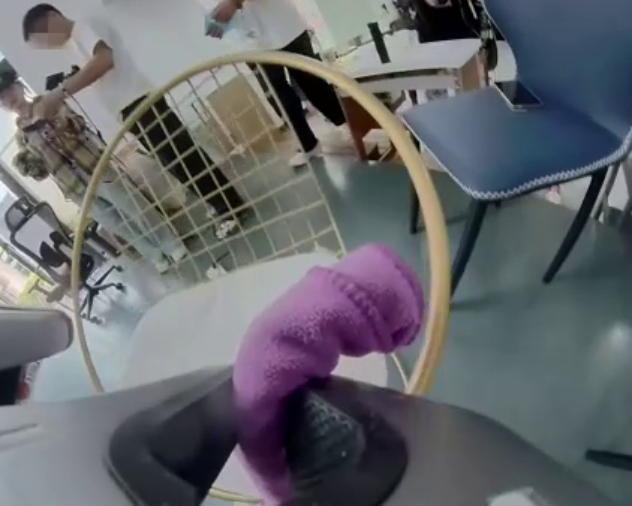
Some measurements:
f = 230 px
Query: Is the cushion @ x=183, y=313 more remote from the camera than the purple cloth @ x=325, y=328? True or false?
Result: True.
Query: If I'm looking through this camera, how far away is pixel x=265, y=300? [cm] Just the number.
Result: 29.2
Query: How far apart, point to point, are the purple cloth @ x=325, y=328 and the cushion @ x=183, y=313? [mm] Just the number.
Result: 342
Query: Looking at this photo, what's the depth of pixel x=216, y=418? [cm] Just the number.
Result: 6.6
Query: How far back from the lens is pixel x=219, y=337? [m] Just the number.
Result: 0.281
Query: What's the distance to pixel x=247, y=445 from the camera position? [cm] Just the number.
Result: 7.7
